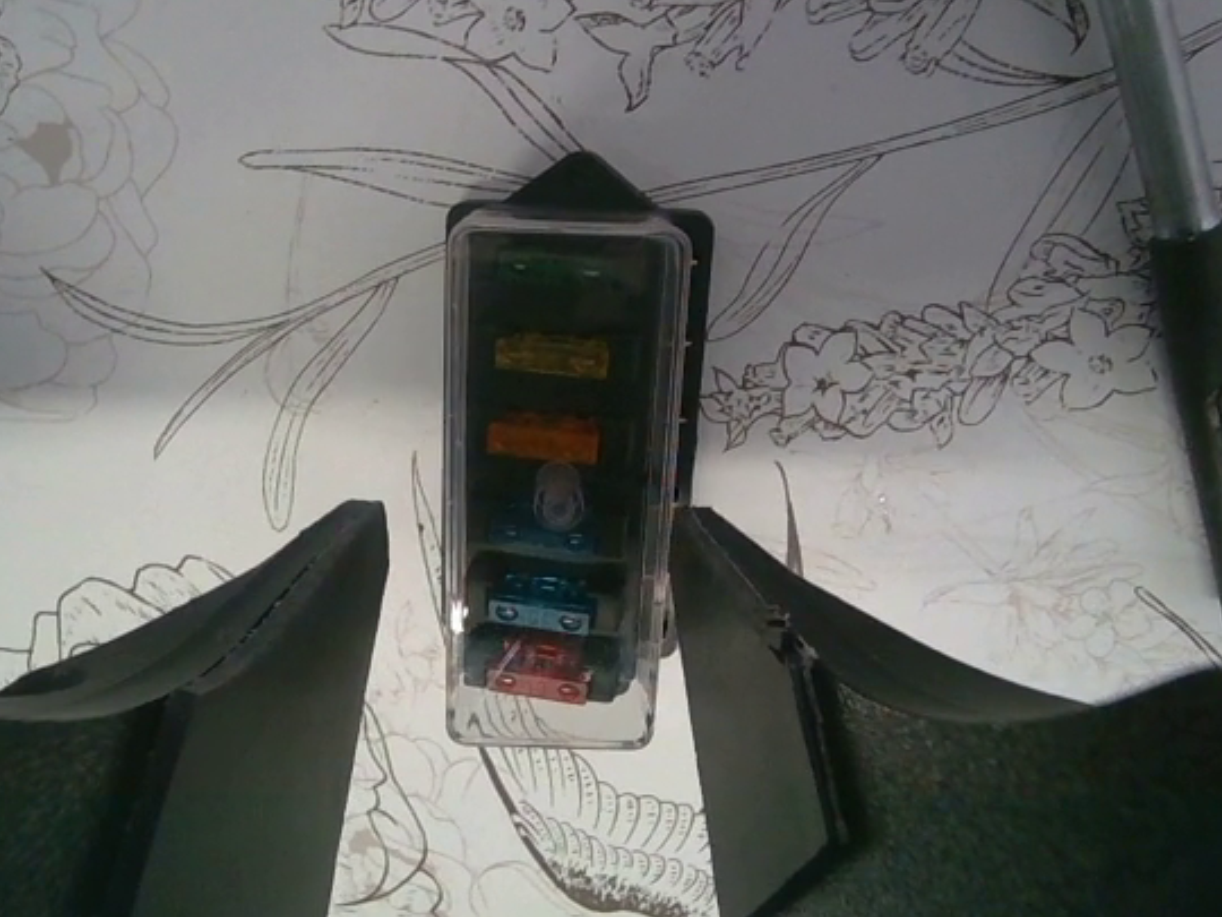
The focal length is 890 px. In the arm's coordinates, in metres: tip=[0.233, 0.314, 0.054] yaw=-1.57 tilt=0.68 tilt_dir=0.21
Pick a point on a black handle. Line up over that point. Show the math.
Black handle: pixel (1205, 306)
Going straight down, the gripper lands at: (523, 501)
Gap right in the image: about 0.119 m
Gap up in the image: about 0.035 m
Image right, in the arm's axes = (cos(yaw), sin(yaw)) = (cos(-1.57), sin(-1.57)) = (0.001, -1.000)
Image up, in the arm's axes = (-sin(yaw), cos(yaw)) = (1.000, 0.001)
Move = gap right * image right + gap up * image up = 0.119 * (0.001, -1.000) + 0.035 * (1.000, 0.001) = (0.035, -0.119) m
Target = tip + move = (0.233, 0.314) + (0.035, -0.119) = (0.268, 0.195) m
Length of the move = sqrt(0.035^2 + (-0.119)^2) = 0.124 m
Lined up already (within 0.02 m)? 0.124 >= 0.02, so no
